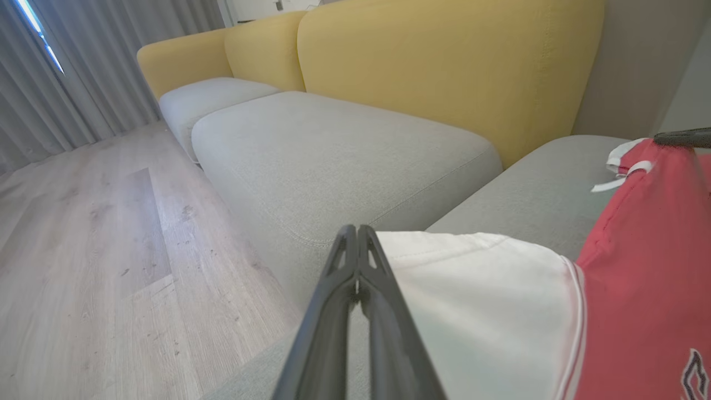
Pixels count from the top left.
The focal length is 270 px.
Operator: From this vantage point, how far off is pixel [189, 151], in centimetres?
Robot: 132.6 centimetres
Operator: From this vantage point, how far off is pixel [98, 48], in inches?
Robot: 88.3 inches
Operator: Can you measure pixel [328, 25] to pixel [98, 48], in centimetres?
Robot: 256.0 centimetres
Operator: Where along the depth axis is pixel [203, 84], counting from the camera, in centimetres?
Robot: 174.7 centimetres
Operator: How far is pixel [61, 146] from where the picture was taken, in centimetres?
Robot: 234.6 centimetres
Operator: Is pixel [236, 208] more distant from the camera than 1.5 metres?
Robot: no
